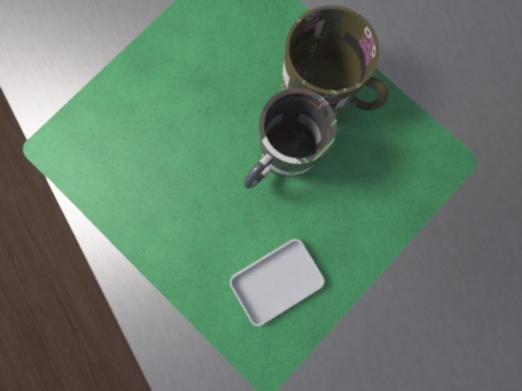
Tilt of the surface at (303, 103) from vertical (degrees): 0 deg
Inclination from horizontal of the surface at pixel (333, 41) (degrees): 88 deg
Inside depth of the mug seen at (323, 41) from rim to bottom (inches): 3 in
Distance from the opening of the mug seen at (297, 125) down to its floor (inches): 4 in
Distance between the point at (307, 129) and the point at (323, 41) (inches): 4 in
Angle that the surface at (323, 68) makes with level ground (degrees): 0 deg
